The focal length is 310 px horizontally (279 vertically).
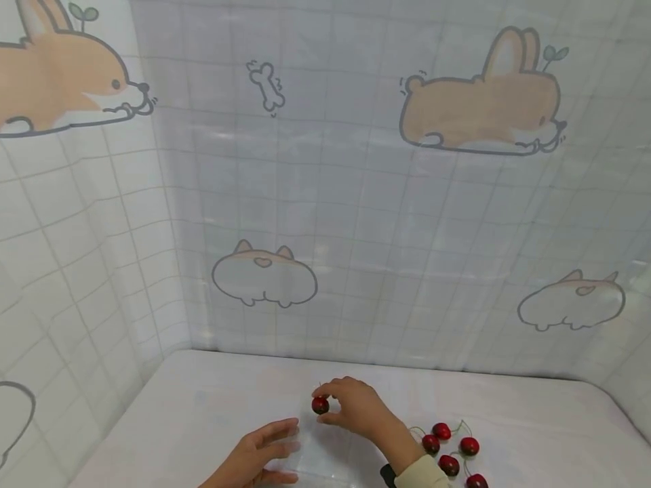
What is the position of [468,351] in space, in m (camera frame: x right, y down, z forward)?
(0.322, 0.266, 0.688)

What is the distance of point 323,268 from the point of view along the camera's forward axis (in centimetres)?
60.4

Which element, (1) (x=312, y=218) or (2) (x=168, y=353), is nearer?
(1) (x=312, y=218)

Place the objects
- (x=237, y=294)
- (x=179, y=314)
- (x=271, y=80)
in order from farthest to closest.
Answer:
(x=179, y=314), (x=237, y=294), (x=271, y=80)

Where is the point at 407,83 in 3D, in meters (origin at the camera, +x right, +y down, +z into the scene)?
(0.112, -0.244, 0.426)

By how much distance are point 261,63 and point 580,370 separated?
0.920 m

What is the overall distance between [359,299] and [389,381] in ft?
0.797

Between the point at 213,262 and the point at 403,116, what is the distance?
17.56 inches

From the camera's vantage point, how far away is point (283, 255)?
23.40 inches

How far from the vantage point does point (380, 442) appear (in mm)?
463

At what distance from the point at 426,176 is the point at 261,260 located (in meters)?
0.339

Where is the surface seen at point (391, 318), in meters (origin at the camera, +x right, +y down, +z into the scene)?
(0.139, 0.174, 0.653)

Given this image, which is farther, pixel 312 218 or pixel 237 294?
pixel 237 294

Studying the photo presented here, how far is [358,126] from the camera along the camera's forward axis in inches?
18.31

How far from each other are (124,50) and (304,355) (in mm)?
698

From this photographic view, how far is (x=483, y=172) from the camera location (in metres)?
0.471

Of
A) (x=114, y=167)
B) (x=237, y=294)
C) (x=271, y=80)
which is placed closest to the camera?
(x=271, y=80)

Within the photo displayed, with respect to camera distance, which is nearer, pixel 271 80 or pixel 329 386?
pixel 271 80

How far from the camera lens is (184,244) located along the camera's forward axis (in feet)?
2.078

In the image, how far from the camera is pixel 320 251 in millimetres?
585

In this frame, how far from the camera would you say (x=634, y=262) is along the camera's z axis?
54.6 centimetres

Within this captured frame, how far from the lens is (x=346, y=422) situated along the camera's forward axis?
49.6 cm

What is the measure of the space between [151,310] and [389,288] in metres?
0.493
